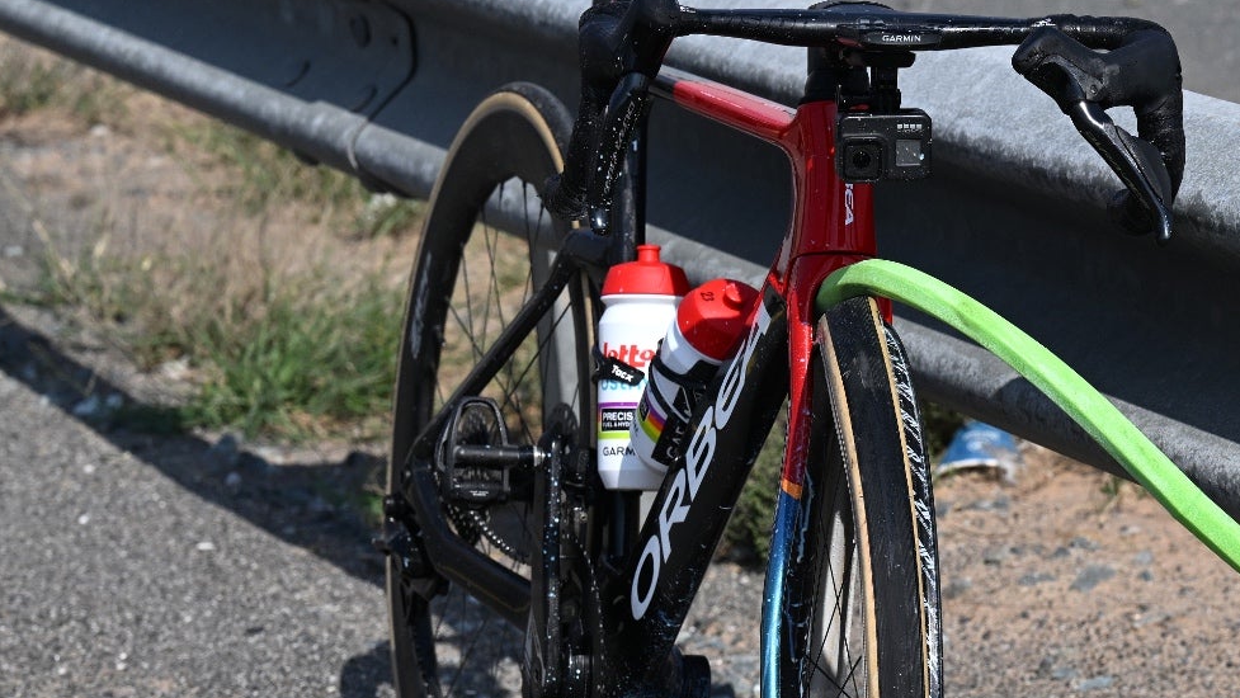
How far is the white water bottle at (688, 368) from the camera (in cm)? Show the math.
Opposite edges: (734, 280), (635, 456)
Actual size ≈ 23.4 cm
Apparent size = sqrt((734 - 635)^2 + (456 - 280)^2) = 202 px
Focal length ≈ 2750 px
Depth = focal length * actual size / apparent size = 2750 * 23.4 / 202 = 318.6 cm
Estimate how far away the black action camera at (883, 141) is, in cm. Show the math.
Opposite edges: (835, 145), (930, 145)
Actual size ≈ 9.5 cm
Apparent size = 930 - 835 = 95 px
Depth = focal length * actual size / apparent size = 2750 * 9.5 / 95 = 275.0 cm
